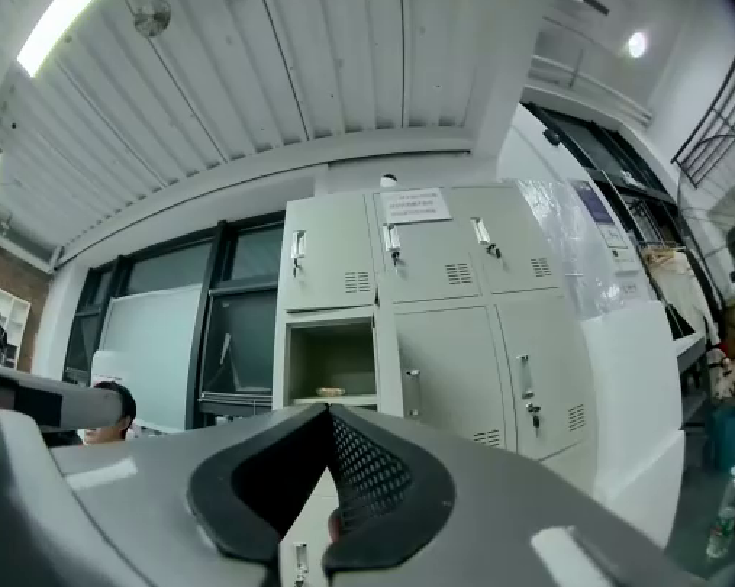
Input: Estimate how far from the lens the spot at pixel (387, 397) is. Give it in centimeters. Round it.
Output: Roughly 28 centimeters
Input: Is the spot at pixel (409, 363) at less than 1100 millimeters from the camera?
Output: Yes
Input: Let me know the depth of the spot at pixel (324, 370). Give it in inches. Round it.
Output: Roughly 36 inches
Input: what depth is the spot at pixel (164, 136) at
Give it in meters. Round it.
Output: Roughly 1.08 meters
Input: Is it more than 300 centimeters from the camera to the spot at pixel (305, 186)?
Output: No
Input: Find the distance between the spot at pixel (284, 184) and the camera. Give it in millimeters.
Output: Roughly 1505 millimeters
